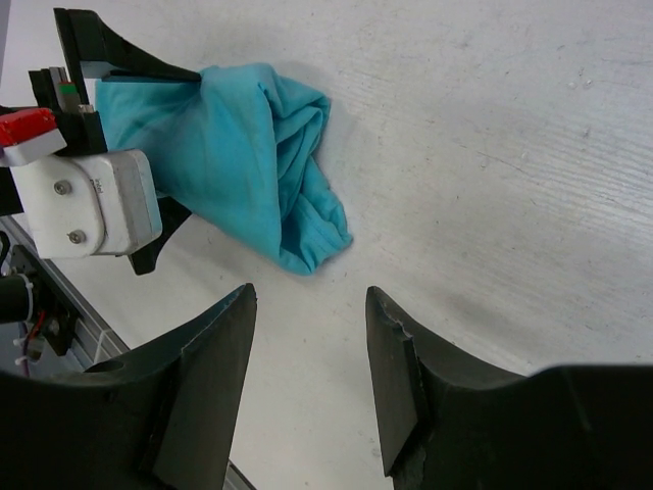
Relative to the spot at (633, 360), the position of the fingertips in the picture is higher.
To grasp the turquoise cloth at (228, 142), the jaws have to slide left.
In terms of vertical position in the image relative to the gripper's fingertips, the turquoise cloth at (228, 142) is further up.
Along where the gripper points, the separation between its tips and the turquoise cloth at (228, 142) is 5.0 in.
